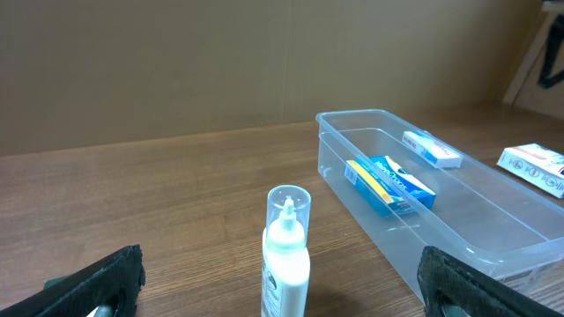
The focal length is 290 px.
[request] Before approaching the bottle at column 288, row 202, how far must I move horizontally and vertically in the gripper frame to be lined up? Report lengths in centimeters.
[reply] right: 0.4 and down: 3.7
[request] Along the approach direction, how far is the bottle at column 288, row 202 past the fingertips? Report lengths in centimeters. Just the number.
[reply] 8.7
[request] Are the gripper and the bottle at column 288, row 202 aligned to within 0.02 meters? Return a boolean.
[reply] False
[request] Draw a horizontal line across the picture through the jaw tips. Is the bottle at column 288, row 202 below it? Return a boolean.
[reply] False
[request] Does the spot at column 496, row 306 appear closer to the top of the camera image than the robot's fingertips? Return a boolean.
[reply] False
